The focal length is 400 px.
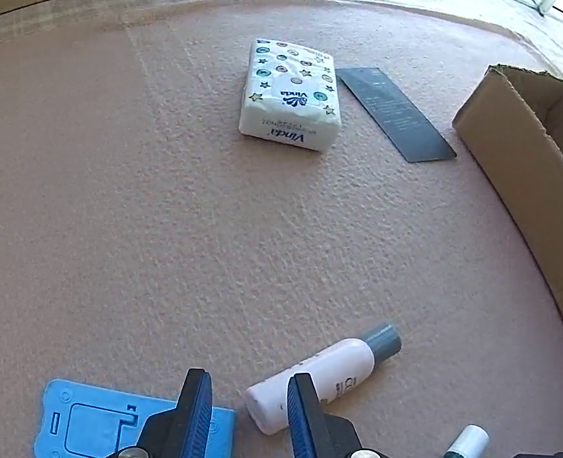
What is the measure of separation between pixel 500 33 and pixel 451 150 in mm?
393

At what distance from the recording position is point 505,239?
245 millimetres

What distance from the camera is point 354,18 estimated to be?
13.87 inches

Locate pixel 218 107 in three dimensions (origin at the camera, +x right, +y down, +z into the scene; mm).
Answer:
(-37, -75, 235)

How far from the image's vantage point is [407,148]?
0.26 m

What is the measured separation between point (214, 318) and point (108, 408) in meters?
0.06

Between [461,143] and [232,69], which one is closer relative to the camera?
[232,69]

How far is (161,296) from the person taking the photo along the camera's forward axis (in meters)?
0.17

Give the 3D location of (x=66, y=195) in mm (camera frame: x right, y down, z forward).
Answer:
(-107, -19, 179)

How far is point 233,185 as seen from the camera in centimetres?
20.6

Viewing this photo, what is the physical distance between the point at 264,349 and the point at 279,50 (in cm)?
18.1

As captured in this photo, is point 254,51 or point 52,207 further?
point 254,51

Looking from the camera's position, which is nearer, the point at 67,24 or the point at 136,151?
the point at 136,151

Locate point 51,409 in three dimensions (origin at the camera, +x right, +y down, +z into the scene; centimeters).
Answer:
(-9.0, 6.9, 12.5)

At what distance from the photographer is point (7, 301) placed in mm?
145

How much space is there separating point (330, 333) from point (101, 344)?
0.10m

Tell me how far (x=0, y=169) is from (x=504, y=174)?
320mm

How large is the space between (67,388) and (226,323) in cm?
7.3

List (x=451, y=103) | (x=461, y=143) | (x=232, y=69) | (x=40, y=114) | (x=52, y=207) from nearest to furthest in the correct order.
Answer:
(x=52, y=207) < (x=40, y=114) < (x=232, y=69) < (x=461, y=143) < (x=451, y=103)

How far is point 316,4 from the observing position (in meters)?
0.35

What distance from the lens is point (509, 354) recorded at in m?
0.20

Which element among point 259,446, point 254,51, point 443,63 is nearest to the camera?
point 259,446

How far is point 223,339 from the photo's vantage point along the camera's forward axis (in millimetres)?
163
